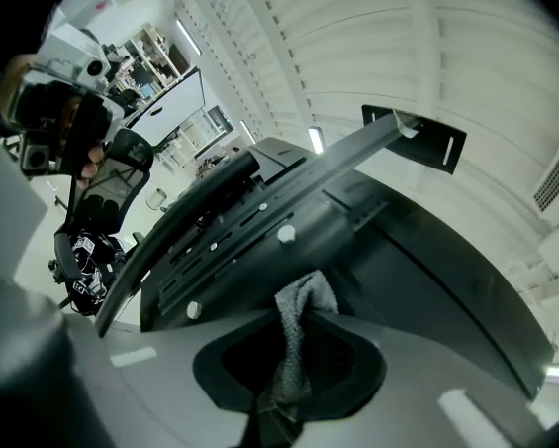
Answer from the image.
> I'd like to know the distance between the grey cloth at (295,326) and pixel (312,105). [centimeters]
257.8 cm
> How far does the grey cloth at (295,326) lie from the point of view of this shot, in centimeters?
8.6 cm
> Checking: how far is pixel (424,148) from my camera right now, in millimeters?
224 mm
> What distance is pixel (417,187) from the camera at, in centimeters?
115.6 cm
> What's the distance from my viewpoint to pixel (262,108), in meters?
2.997 m
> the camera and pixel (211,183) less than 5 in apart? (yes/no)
No
